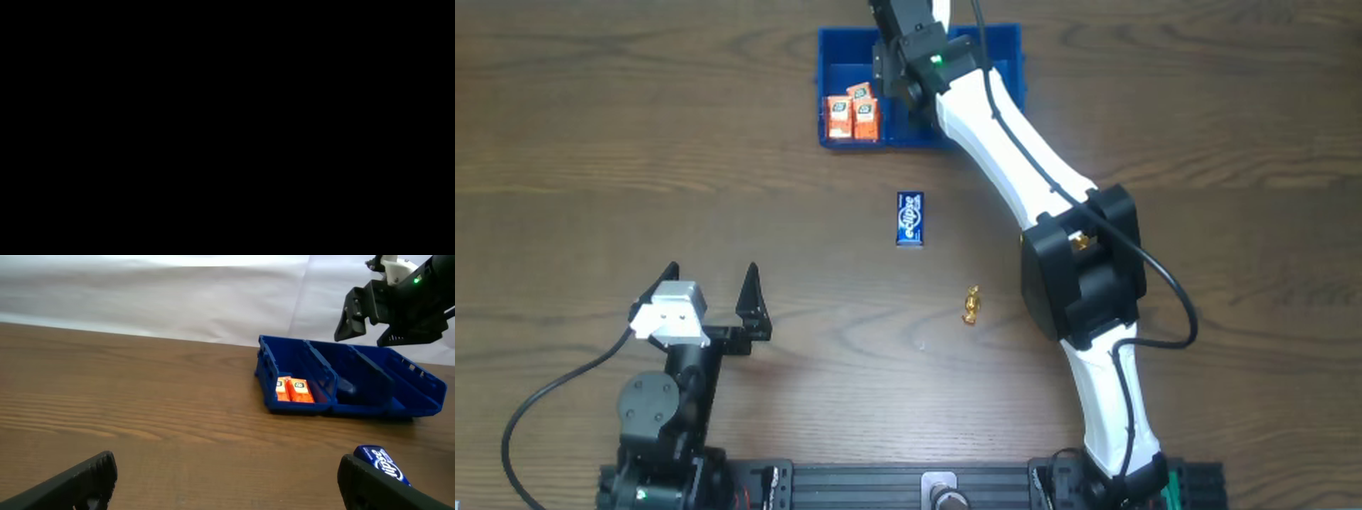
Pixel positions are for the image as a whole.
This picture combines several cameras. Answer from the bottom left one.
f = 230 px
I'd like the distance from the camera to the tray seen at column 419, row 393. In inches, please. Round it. Roughly 16 in.
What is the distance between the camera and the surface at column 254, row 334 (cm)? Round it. Roughly 60 cm.
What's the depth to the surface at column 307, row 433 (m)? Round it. Roughly 0.36 m.
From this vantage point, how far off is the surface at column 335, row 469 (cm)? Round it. Roughly 31 cm.
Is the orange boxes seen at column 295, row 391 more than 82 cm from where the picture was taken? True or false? False.
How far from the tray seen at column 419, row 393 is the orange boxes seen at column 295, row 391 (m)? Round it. Roughly 0.23 m.
